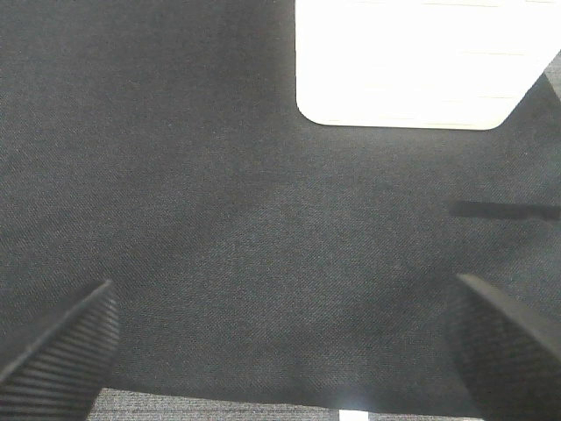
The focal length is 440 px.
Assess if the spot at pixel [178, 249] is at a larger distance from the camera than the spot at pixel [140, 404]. Yes.
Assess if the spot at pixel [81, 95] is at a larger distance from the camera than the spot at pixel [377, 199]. Yes.
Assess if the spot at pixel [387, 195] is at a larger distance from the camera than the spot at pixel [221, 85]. No.
